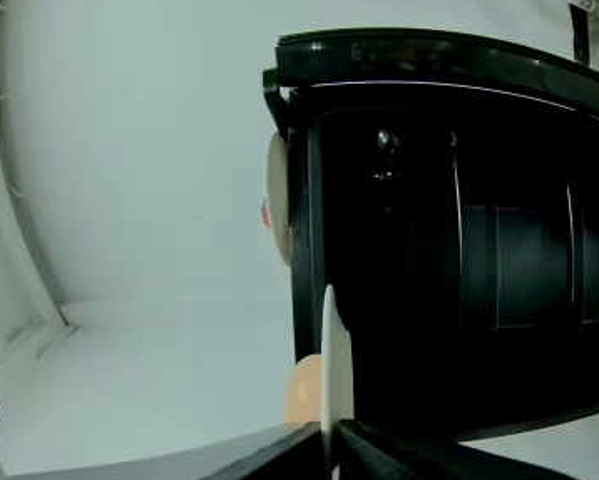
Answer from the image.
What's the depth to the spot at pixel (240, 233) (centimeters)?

approximately 102.3 cm

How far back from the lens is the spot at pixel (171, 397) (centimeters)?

approximately 78.1 cm

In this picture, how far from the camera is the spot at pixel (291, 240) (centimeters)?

approximately 23.8 cm

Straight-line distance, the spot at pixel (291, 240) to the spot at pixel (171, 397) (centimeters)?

approximately 91.4 cm

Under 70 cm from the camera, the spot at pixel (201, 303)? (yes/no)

no

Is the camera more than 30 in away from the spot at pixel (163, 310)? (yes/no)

yes

